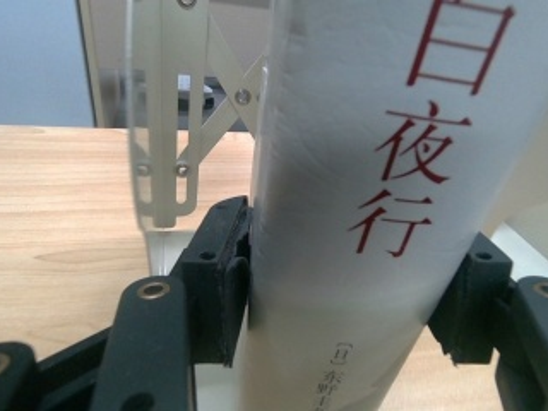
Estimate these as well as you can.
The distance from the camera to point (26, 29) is 111 centimetres.
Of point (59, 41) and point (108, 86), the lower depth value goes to point (59, 41).
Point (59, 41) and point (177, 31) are 121 centimetres apart.
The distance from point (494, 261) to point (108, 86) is 154 centimetres.
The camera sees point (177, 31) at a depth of 19 centimetres.
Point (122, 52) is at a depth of 122 centimetres.
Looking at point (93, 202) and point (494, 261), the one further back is point (93, 202).
